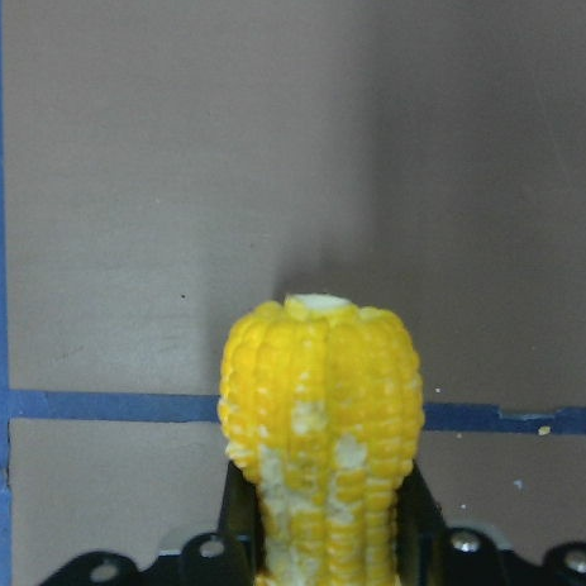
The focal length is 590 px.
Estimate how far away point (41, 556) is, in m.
0.21
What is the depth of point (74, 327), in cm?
20.3
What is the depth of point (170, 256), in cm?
20.1
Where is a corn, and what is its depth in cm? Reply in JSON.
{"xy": [319, 408], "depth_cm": 12.6}
